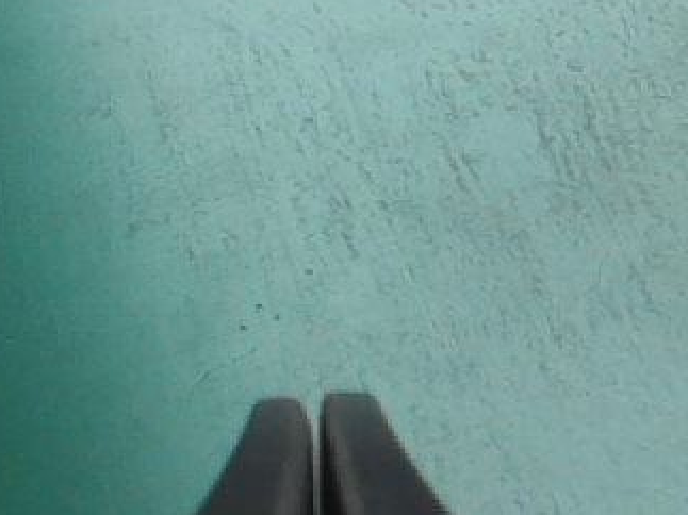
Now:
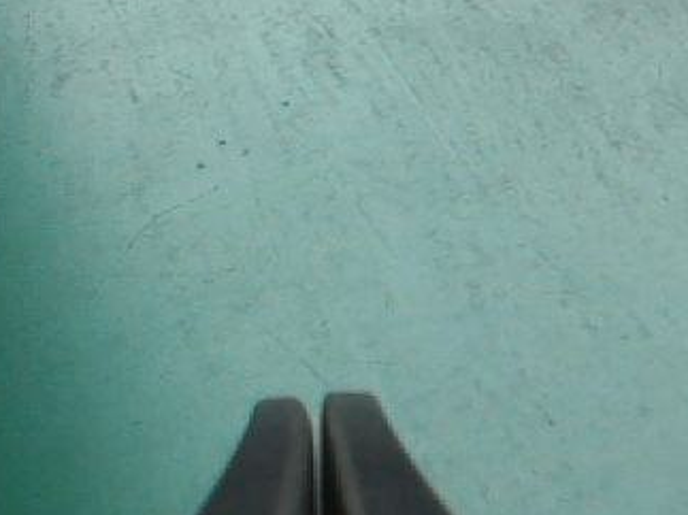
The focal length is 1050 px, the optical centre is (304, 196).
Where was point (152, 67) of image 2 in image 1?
[204, 223]
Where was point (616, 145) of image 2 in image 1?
[557, 339]
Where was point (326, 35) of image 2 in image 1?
[344, 204]
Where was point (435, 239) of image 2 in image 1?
[414, 414]
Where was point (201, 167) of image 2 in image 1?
[242, 328]
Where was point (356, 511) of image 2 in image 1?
on the gripper
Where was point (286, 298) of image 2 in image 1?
hidden
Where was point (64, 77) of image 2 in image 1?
[135, 228]
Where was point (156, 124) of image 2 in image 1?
[208, 283]
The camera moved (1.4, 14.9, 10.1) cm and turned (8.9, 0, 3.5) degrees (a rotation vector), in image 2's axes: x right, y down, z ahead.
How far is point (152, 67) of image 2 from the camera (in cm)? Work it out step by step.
In image 1: (204, 223)
Lens distortion: small
Without the rotation = (204, 223) rotated by (-8.9, 0, -3.5) degrees = (209, 394)
Parallax in y = 394 - 67 = 327 px
Pixels from centre = 394 - 196 = 198 px
Depth = (focal length * move down - pixels from centre * move ahead) / parallax = (1050 * 14.9 - 198 * 10.1) / 327 = (15645 - 1999.8) / 327 = 13645.2 / 327 = 41.7 cm
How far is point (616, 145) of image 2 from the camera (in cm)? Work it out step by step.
In image 1: (557, 339)
Lens distortion: small
Without the rotation = (557, 339) rotated by (-8.9, 0, -3.5) degrees = (579, 493)
Parallax in y = 493 - 145 = 348 px
Pixels from centre = 493 - 196 = 297 px
Depth = (focal length * move down - pixels from centre * move ahead) / parallax = (1050 * 14.9 - 297 * 10.1) / 348 = (15645 - 2999.7) / 348 = 12645.3 / 348 = 36.3 cm
